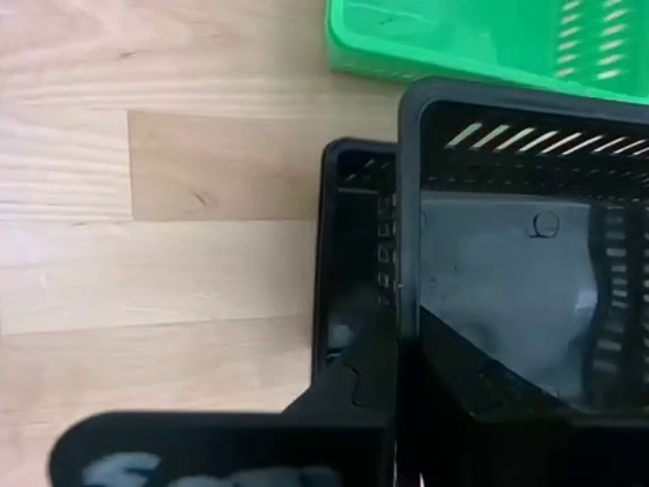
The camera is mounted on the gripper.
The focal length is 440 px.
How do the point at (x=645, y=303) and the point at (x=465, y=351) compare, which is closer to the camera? The point at (x=465, y=351).
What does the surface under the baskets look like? It has a light wood grain made up of planks in slightly different shades.
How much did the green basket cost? I can't tell from the photo.
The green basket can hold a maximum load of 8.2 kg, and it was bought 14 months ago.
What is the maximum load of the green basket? The green basket can hold a maximum load of 8.2 kg.
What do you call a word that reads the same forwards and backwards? A word that reads the same in both directions is called a palindrome.
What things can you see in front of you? Black baskets, a green basket, a wooden surface and black gripper parts.
